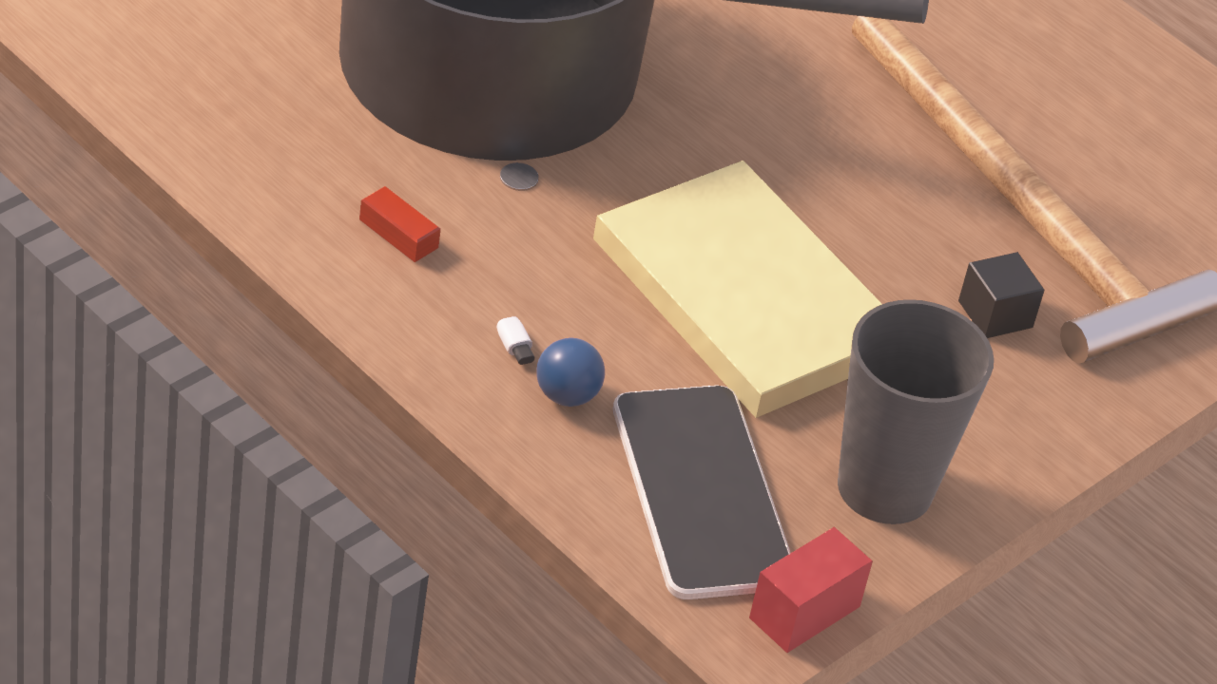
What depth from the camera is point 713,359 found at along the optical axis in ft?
6.36

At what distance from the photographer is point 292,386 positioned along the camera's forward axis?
3090 millimetres

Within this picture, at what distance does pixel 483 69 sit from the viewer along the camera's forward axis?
199.5 cm

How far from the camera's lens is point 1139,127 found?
84.72 inches

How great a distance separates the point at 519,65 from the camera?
1.99 m

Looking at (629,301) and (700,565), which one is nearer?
(700,565)

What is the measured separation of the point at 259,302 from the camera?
1.97 m

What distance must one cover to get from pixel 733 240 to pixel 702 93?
0.530 feet

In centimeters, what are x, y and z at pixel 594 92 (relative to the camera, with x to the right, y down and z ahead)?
(-0.9, -15.5, 204.0)

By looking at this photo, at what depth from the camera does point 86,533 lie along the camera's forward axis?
156.8cm

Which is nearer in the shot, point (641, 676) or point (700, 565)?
point (700, 565)

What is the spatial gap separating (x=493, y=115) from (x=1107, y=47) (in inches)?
17.75

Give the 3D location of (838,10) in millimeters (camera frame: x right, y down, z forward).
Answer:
(140, -203, 2004)

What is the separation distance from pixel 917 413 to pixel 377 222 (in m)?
0.38

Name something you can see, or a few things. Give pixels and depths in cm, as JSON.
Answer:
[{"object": "block", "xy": [399, 223], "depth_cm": 197.1}]

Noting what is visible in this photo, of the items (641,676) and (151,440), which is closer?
(151,440)

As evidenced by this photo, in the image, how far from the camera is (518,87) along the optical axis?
200.7 cm

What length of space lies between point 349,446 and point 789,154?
3.423 feet
